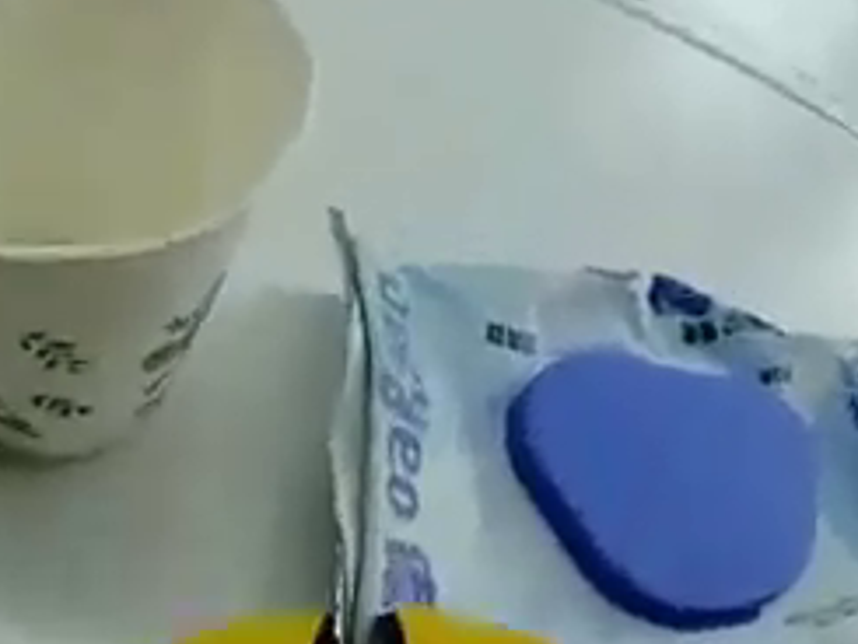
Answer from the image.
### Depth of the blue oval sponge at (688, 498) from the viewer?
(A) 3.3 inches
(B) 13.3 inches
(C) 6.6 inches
C

